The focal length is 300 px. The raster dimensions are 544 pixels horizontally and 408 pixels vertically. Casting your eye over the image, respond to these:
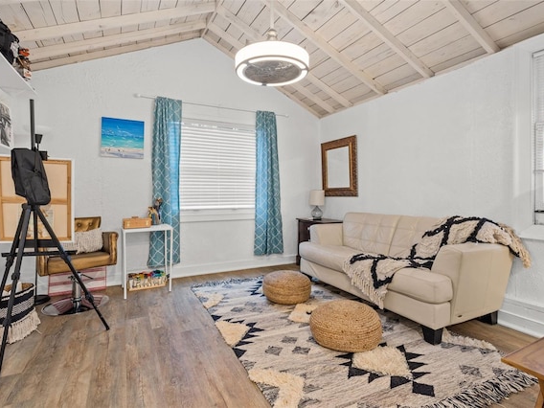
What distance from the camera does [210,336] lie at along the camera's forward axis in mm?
2345

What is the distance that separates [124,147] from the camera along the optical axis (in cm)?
370

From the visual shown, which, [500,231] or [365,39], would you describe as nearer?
[500,231]

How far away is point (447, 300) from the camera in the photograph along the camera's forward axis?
2.22m

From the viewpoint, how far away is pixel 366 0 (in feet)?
8.93

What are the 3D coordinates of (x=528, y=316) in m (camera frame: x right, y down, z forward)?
(2.10, 0.92, 2.53)

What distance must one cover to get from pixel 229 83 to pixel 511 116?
3365mm

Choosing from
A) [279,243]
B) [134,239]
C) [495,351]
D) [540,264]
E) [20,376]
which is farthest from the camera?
[279,243]

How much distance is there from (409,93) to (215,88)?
2.55 metres

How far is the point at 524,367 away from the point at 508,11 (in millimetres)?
2615

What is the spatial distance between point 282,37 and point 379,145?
5.93ft

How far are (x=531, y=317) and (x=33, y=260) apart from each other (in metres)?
4.83

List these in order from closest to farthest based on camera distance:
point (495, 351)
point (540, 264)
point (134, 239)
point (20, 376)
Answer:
point (20, 376) → point (495, 351) → point (540, 264) → point (134, 239)

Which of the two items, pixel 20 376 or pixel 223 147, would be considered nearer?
pixel 20 376

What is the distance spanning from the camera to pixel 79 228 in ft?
10.9

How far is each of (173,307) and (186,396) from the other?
138 centimetres

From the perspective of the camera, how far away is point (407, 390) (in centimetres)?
170

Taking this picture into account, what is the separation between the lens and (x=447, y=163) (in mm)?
3175

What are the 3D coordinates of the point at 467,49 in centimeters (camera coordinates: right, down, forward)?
(184, -146, 288)

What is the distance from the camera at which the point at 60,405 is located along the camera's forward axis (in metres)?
1.54

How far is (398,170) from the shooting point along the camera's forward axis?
3.71m

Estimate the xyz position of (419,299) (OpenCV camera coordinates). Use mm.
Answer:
(1092, 709, 2268)

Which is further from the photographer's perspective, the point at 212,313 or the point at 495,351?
the point at 212,313
